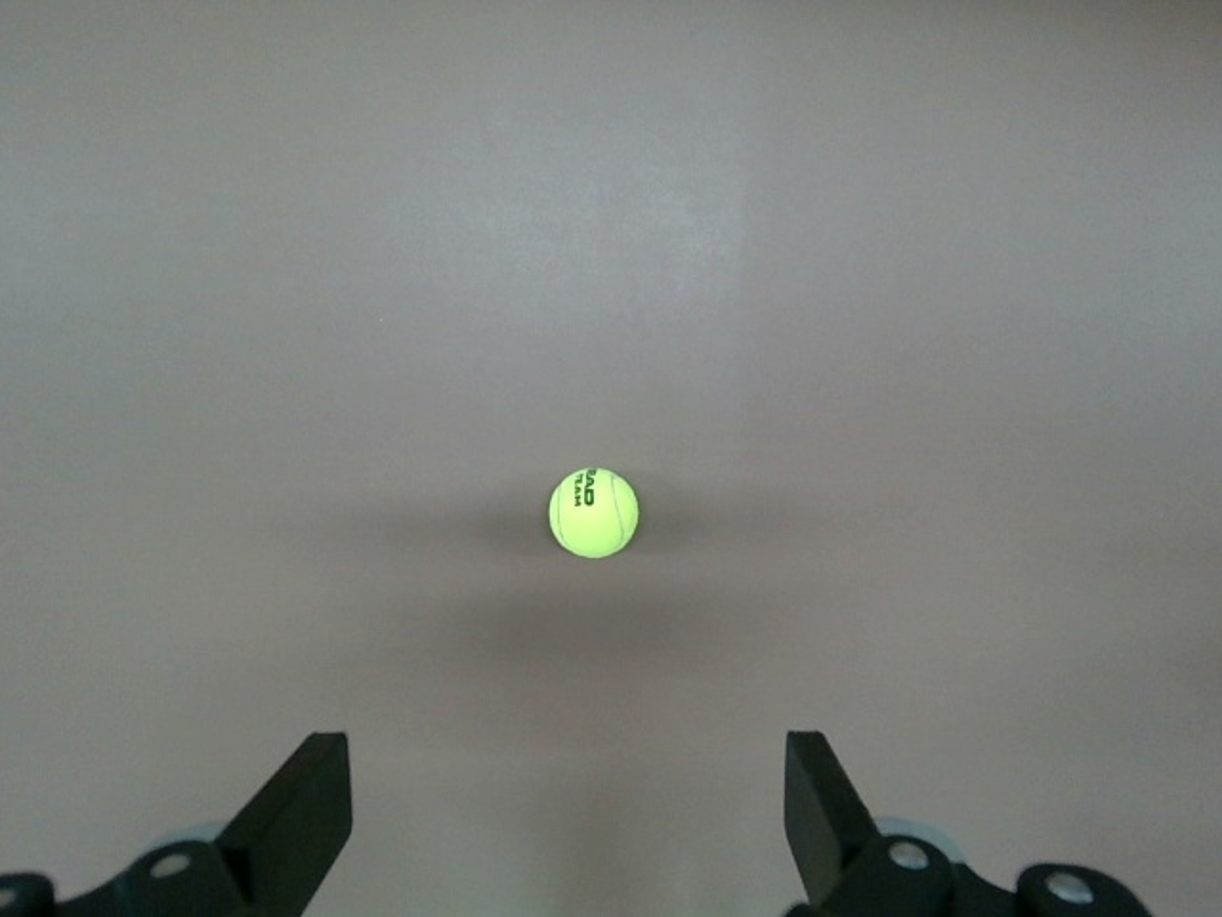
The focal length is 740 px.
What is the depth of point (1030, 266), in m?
0.560
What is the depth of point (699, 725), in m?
0.613
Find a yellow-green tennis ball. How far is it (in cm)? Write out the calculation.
Position in the image: (592, 511)
Endpoints: (550, 512), (638, 512)
Size in the image = 638 - 550 = 88 px
Actual size ≈ 6.2 cm
Depth = focal length × actual size / size in the image = 740 × 6.2 / 88 = 52.1 cm
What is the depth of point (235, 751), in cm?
60.6
